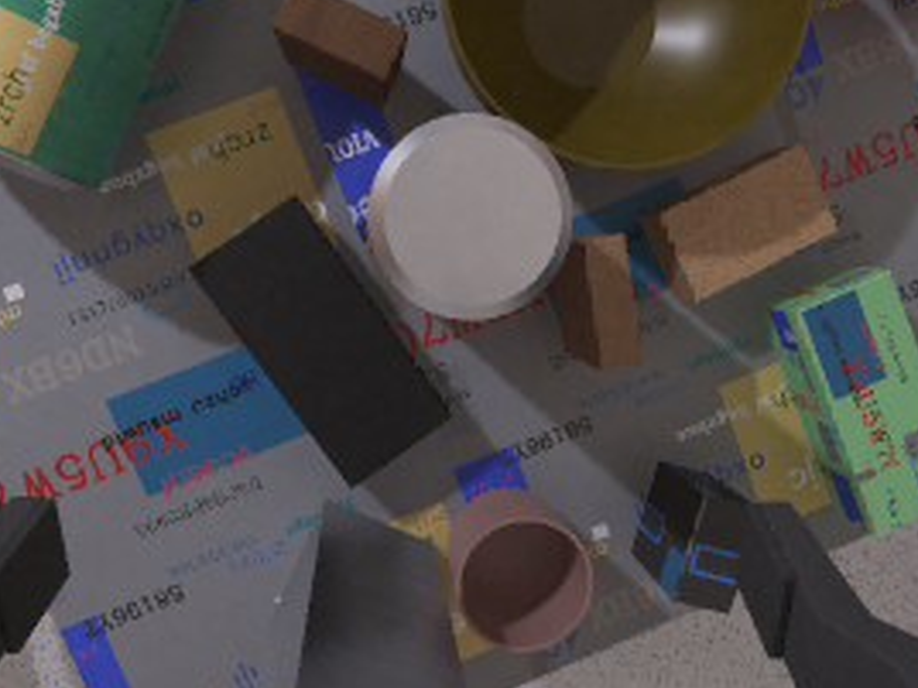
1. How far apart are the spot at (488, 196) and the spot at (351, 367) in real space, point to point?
About 132 mm.
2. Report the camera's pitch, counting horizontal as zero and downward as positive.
About 81°.
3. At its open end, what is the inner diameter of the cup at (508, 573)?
About 48 mm.
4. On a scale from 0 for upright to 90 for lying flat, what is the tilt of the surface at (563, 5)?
About 90°.
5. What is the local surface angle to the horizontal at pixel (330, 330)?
About 0°.
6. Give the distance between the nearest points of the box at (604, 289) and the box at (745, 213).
About 24 mm.
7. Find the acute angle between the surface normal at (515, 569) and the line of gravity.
About 0°.
